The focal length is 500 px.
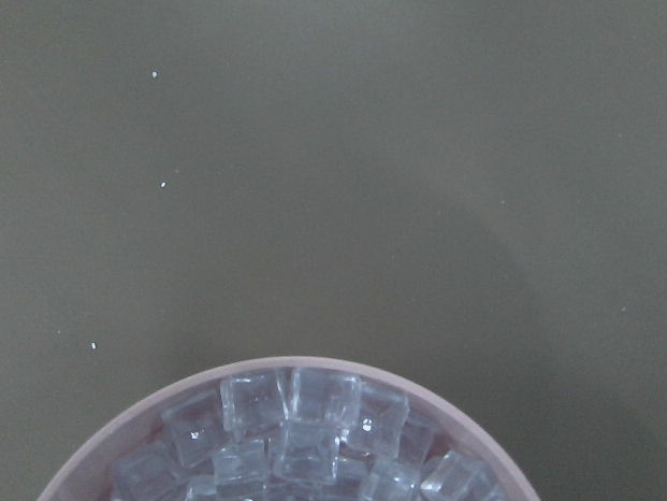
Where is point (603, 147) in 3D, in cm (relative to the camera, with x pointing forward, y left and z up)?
(29.6, -16.0, 6.1)

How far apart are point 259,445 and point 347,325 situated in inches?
3.61

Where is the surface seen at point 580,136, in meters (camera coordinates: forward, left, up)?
(0.296, -0.146, 0.068)

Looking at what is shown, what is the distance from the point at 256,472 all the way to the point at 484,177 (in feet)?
0.650

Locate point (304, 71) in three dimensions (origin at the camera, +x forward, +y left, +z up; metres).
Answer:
(0.291, 0.017, 0.104)

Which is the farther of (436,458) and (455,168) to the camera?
(455,168)

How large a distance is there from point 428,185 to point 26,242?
223 millimetres

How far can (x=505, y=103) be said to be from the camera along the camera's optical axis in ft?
0.970

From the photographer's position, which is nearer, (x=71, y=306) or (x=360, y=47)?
(x=71, y=306)

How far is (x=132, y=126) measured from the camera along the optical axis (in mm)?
281

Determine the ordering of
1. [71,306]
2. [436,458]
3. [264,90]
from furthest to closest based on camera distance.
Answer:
[264,90] > [71,306] > [436,458]

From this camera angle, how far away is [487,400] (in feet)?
0.901

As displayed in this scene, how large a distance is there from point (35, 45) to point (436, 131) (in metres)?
0.233

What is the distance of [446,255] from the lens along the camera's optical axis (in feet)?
0.929

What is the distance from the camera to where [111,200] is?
0.275 m

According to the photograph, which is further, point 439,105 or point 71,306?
point 439,105

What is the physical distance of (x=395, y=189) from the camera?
0.286 metres

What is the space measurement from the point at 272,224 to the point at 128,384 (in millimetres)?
114

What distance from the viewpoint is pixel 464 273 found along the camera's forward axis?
282mm

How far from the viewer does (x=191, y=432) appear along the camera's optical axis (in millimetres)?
204

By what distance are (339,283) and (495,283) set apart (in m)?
0.088

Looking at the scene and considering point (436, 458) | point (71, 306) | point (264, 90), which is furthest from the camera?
point (264, 90)

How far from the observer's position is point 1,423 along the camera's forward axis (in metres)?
0.258
